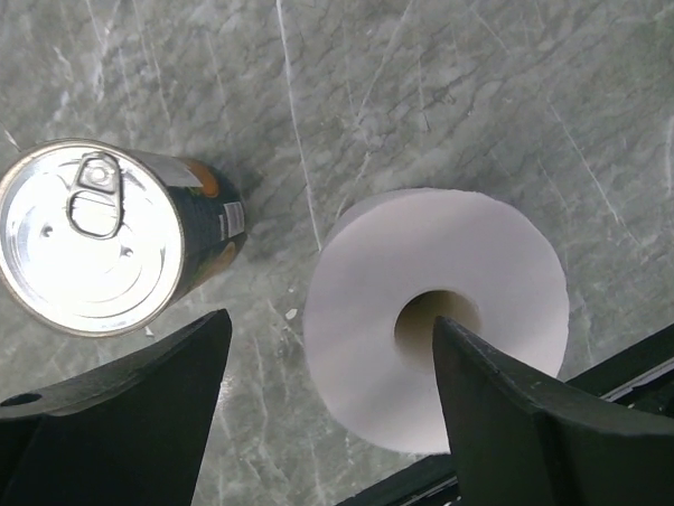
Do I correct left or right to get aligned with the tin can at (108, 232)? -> left
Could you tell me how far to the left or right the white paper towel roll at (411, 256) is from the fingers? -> right: 3.0 centimeters
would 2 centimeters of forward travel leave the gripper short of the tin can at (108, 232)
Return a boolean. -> true
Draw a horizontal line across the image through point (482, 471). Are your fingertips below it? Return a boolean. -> false
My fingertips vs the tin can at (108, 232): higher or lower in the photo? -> lower
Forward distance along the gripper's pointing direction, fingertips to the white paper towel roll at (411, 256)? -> 3.1 centimeters
